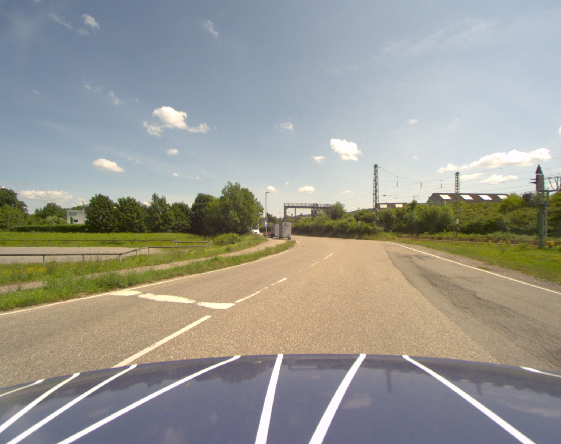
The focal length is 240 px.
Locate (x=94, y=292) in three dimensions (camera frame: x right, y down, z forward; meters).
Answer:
(-4.92, 1.87, 6.39)

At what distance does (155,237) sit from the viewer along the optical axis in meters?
39.4

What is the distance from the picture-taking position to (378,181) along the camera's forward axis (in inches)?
1390

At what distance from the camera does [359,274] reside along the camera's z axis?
916 centimetres

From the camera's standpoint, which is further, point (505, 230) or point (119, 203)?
point (119, 203)

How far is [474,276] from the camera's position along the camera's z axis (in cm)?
863

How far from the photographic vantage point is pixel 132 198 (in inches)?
2394

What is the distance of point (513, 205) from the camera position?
133ft

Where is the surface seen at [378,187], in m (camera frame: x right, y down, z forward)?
(14.14, -4.92, 35.30)

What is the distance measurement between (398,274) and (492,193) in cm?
8377

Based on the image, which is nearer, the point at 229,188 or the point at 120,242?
the point at 120,242

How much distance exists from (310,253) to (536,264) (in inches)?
453

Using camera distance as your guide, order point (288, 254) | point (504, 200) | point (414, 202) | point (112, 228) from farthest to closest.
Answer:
point (112, 228)
point (414, 202)
point (504, 200)
point (288, 254)

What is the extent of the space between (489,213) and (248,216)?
41279 millimetres

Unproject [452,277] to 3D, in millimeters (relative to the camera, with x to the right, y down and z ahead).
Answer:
(6004, 1931, 8453)

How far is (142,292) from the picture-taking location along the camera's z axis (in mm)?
7012

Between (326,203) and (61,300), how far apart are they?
7754cm

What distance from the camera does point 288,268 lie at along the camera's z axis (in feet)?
35.6

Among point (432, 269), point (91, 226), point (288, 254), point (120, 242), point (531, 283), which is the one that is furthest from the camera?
point (91, 226)

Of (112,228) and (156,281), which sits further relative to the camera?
(112,228)

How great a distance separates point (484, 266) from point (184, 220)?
64.0 m

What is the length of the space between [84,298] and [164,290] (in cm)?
189

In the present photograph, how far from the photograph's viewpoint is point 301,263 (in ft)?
41.0
